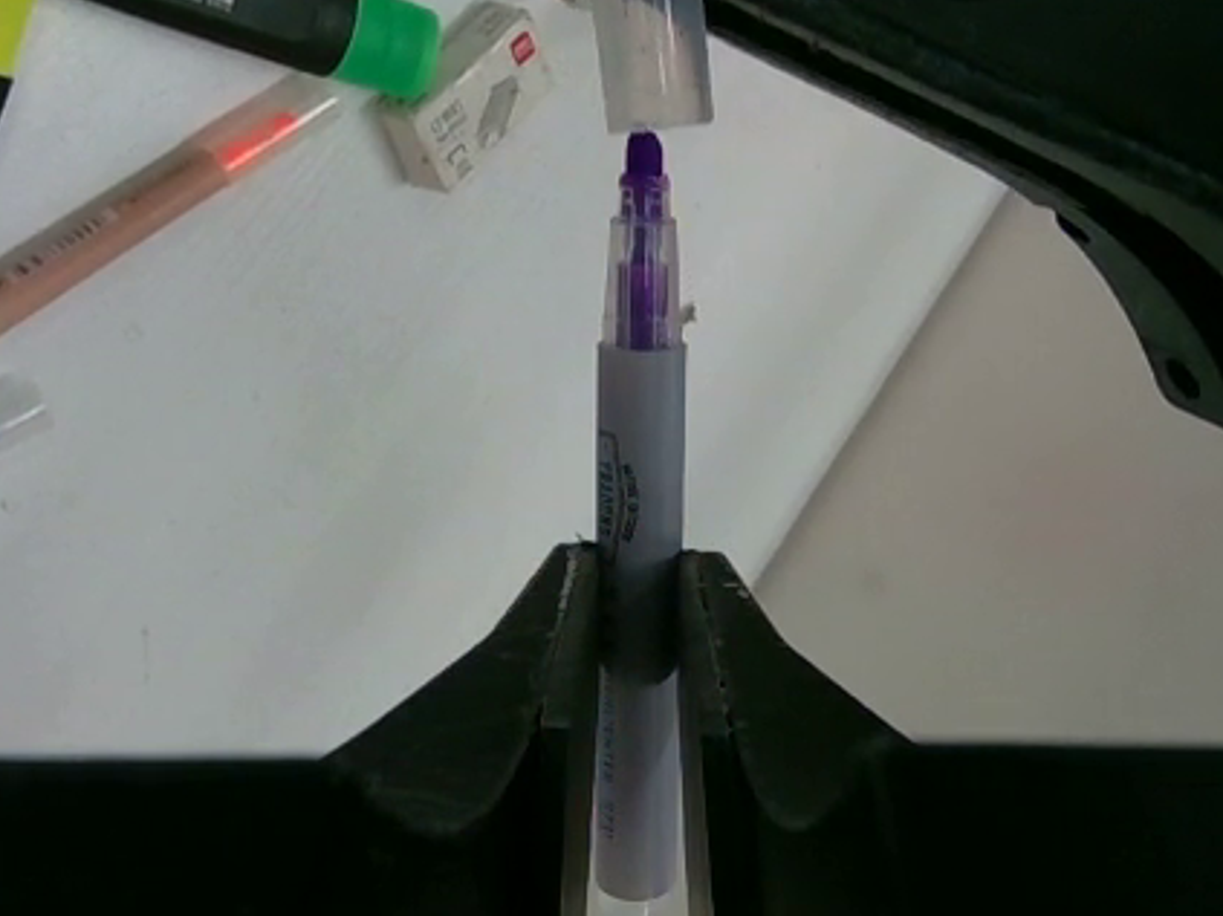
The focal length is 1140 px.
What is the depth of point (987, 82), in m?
0.120
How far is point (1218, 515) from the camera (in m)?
0.673
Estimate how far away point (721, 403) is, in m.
0.586
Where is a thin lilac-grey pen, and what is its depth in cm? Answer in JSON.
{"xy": [640, 339], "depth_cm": 13.6}
